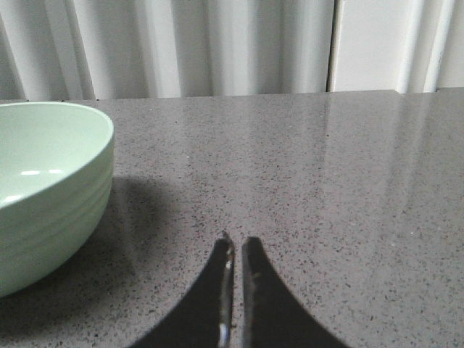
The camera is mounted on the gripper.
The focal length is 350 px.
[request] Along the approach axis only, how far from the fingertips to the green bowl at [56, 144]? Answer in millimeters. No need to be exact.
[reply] 223 mm
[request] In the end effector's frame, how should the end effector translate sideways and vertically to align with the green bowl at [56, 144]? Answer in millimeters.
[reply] left: 163 mm / down: 27 mm
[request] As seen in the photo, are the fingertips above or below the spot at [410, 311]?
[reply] above
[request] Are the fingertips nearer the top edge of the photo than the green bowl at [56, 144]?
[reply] no
